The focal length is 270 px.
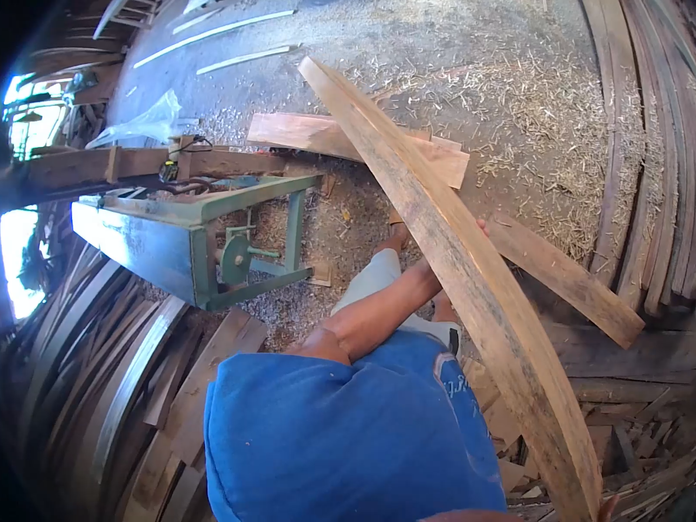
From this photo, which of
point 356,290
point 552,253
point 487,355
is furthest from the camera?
point 552,253

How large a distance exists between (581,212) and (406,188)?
3.644ft

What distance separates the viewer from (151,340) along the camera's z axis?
1.266 m

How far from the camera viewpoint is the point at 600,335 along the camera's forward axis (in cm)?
91.7

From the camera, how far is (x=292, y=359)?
18.6 centimetres

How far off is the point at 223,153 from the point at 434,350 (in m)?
0.944

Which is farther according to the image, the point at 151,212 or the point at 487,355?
the point at 151,212

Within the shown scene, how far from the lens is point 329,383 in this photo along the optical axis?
18.9 centimetres

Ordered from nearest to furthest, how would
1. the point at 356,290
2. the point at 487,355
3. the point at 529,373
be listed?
1. the point at 529,373
2. the point at 487,355
3. the point at 356,290

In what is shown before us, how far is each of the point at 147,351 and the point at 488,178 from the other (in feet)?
6.667

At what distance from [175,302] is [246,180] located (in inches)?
39.90

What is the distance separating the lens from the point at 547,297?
1065mm

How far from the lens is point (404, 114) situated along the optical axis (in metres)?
1.039

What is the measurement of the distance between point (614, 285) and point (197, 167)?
6.143ft

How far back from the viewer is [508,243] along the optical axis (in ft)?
3.089

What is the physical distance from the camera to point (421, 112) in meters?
1.017

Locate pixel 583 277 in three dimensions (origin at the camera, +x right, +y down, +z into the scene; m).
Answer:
(0.948, 0.062, 0.767)

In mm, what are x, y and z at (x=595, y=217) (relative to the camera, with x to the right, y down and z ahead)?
(1155, -223, 843)

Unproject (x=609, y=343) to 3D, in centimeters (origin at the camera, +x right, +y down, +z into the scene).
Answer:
(146.6, 46.9, 90.7)

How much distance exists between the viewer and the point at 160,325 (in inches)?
53.78

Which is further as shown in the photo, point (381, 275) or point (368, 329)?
point (381, 275)

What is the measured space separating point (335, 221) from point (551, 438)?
1191mm

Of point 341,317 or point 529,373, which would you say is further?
point 341,317
